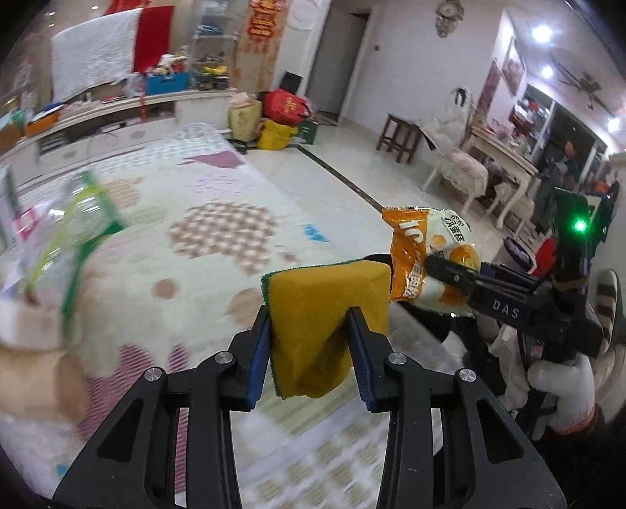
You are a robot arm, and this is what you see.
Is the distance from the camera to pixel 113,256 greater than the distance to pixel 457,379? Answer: Yes.
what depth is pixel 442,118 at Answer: The distance from the camera to pixel 442,118 is 1.51m.
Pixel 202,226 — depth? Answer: The distance from the camera to pixel 202,226 is 0.27m.
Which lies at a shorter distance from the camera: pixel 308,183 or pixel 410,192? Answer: In the comparison between pixel 308,183 and pixel 410,192, the closer to the camera is pixel 308,183.
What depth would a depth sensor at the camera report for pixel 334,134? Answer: The camera depth at pixel 334,134 is 2.64m.
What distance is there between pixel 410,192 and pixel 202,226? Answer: A straight line from pixel 410,192 to pixel 202,226 would be 1.93m long.
